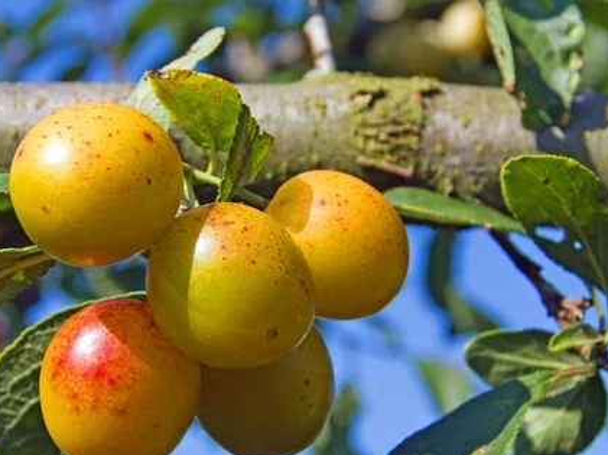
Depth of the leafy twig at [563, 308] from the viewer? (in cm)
That's 35.3 cm.
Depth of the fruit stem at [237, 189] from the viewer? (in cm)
That's 30.0 cm.
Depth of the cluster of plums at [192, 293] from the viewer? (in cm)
That's 26.9 cm.
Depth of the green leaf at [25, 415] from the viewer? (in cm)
That's 32.5 cm.
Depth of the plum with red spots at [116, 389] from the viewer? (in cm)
That's 27.9 cm.
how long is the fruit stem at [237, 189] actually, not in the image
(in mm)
Somewhere around 17 mm.
